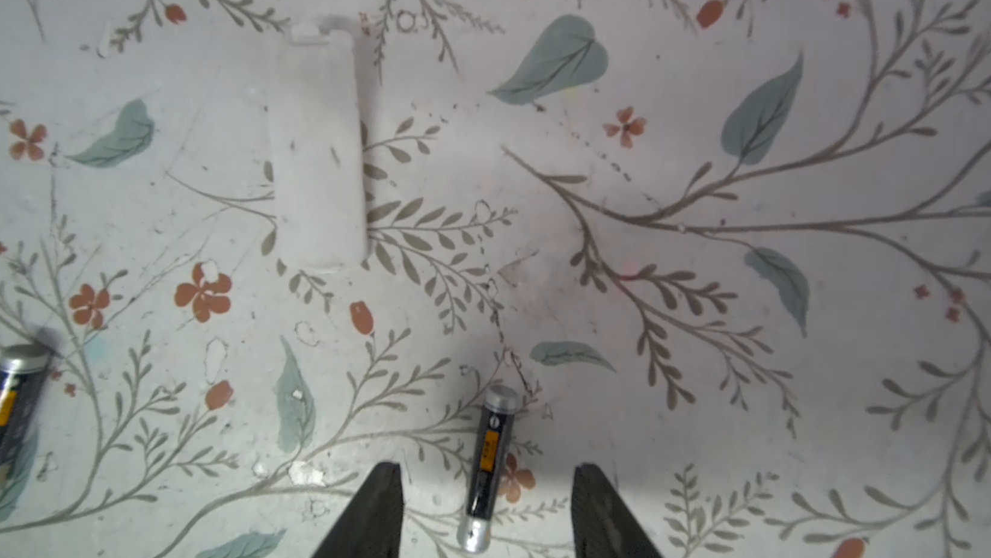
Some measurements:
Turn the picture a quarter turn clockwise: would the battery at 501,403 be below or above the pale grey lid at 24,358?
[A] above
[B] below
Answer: B
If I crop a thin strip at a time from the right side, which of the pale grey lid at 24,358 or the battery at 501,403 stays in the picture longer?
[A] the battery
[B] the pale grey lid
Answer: B
